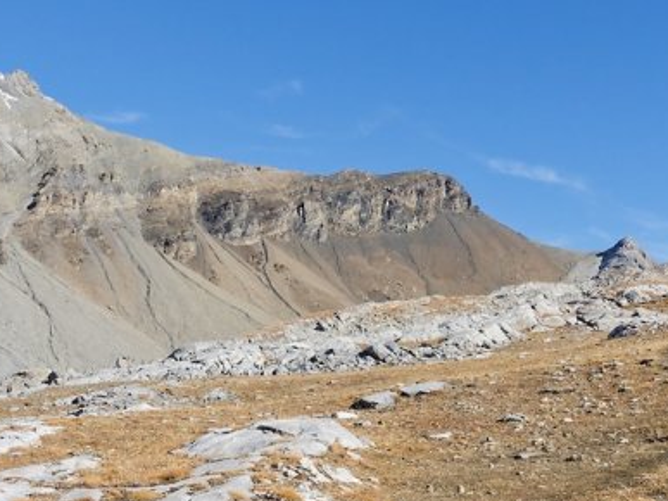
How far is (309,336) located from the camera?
7334 cm

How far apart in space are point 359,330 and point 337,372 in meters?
19.9

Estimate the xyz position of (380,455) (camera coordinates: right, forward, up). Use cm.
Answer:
(169, 2938, -736)

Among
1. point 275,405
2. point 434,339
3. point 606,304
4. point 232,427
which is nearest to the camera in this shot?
point 232,427

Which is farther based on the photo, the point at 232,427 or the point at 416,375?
the point at 416,375

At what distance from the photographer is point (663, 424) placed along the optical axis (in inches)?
1279

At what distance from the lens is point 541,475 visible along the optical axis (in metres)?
27.1

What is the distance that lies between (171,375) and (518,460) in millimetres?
31842

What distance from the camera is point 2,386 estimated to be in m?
62.2

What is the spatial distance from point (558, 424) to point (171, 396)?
2288cm

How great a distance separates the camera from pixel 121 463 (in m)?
27.6

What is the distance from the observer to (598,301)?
256 feet

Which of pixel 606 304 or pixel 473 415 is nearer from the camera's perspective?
pixel 473 415

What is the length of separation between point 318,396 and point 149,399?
9890 mm

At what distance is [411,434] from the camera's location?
107ft

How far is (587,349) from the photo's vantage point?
5173 centimetres

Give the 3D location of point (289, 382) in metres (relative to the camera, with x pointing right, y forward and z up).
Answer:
(-2.64, 49.80, -8.04)

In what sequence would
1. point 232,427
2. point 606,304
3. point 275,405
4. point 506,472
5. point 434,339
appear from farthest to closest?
point 606,304 → point 434,339 → point 275,405 → point 232,427 → point 506,472

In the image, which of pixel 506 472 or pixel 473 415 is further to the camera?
pixel 473 415

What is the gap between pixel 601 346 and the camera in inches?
2098

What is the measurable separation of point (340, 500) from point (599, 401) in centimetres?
1819

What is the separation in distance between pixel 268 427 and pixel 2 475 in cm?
902

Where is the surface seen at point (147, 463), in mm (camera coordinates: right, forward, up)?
(-6133, 27490, -7112)
